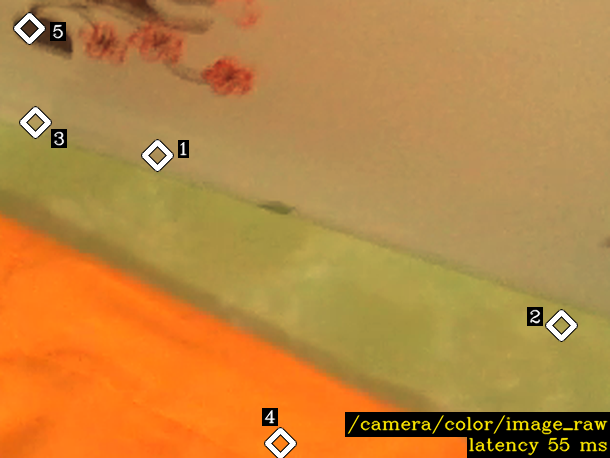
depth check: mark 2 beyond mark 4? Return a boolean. true
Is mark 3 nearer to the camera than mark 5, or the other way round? mark 5
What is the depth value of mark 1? approximately 36.4 cm
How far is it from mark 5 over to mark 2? approximately 32.1 cm
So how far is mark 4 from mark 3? approximately 18.6 cm
